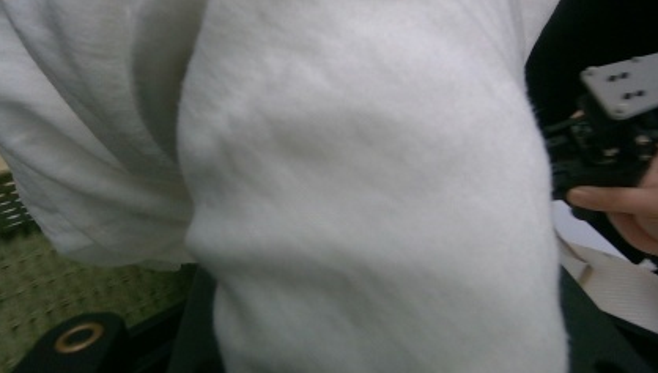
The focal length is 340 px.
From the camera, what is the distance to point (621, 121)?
0.23 m

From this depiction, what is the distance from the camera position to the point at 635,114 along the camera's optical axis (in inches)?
8.91

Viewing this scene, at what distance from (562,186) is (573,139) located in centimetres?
4.1

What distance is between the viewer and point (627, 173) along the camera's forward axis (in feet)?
0.82

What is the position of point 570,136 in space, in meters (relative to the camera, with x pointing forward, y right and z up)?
(0.283, 0.201, 0.042)

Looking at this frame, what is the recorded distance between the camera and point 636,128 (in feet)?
0.76

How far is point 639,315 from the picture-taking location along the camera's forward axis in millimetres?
426

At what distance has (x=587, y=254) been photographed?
1.532 feet

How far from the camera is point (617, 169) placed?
0.829ft

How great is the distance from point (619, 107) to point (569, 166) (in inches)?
2.20

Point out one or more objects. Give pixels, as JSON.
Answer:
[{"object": "white cloth", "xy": [348, 194]}]

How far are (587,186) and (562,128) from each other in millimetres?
56

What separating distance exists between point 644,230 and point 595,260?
8.22 inches

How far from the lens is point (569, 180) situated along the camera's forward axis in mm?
269

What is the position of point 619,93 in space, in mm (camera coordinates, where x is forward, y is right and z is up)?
(232, 198, 63)
